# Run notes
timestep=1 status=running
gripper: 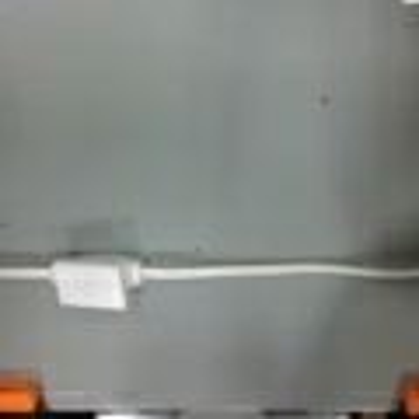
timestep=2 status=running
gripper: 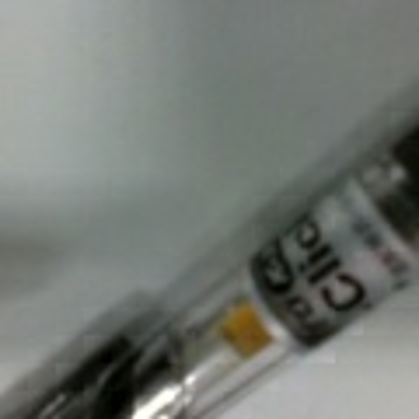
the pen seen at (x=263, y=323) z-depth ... 2 inches.
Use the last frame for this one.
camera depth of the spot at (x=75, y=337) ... 3 inches.
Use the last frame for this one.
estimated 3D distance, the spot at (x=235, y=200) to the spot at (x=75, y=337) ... 1 inch.
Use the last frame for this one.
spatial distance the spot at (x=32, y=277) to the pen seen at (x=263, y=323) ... 1 inch.
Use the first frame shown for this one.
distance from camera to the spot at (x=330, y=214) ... 13 inches.
